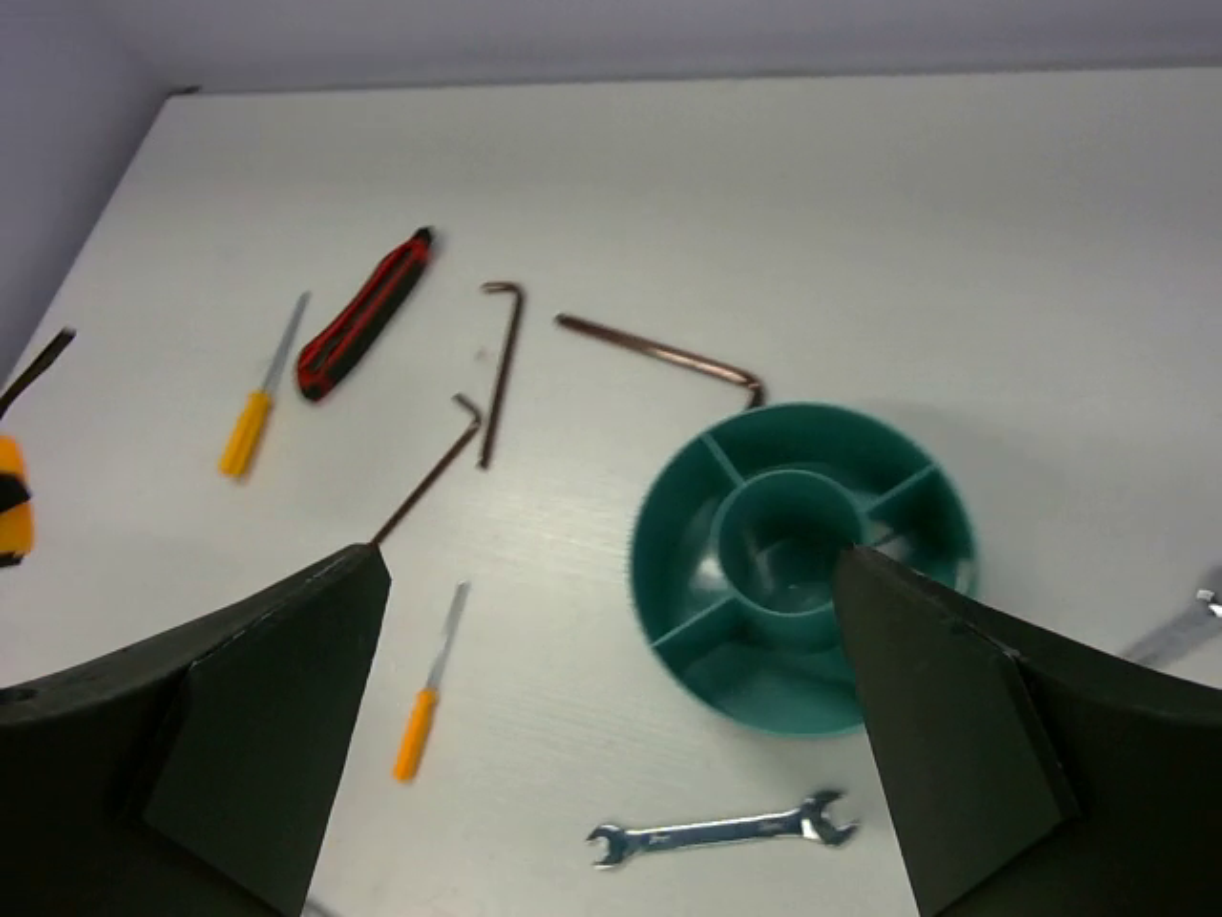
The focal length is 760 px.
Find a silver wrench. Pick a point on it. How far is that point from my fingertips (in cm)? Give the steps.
Where the fingertips would meet: at (604, 561), depth ~ 14.9 cm
Silver wrench: at (808, 822), depth ~ 36.2 cm
Ahead = object depth - fingertip depth = 36.2 - 14.9 = 21.3 cm
Right of the fingertips ~ 9.9 cm
Down from the fingertips ~ 15.7 cm
Distance = sqrt(ahead**2 + right**2 + down**2) = sqrt(21.3**2 + 9.9**2 + 15.7**2) = 28.3 cm
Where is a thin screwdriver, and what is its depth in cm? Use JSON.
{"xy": [243, 440], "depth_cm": 55.0}
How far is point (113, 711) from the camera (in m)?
0.071
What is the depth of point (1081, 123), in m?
0.468
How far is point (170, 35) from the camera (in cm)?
72.8
